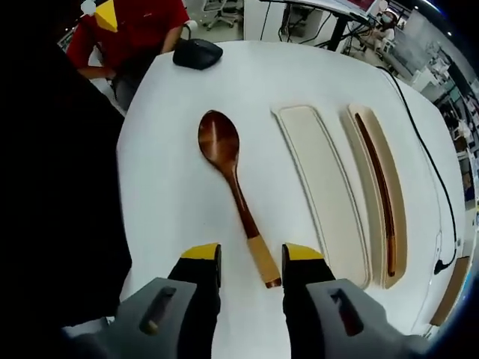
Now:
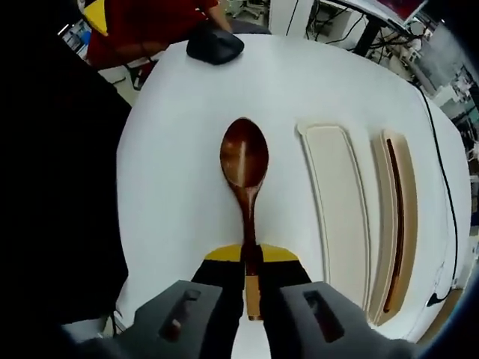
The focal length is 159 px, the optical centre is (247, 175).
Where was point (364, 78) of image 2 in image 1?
[332, 67]
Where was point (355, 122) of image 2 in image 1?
[325, 102]
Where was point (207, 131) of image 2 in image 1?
[196, 122]
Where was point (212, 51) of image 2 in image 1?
[196, 58]
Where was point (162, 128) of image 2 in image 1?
[157, 124]
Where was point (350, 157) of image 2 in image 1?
[323, 130]
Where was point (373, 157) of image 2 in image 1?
[345, 129]
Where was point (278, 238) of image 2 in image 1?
[267, 203]
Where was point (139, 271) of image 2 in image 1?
[140, 258]
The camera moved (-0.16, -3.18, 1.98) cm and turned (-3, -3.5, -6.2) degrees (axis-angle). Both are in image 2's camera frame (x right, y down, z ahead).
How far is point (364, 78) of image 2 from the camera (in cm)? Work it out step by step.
Match in image 1: (332, 67)
Lens distortion: too large to triangulate
Estimated depth ~ 17.0 cm
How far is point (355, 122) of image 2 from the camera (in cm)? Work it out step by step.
Match in image 1: (325, 102)
Lens distortion: too large to triangulate
Estimated depth ~ 14.8 cm
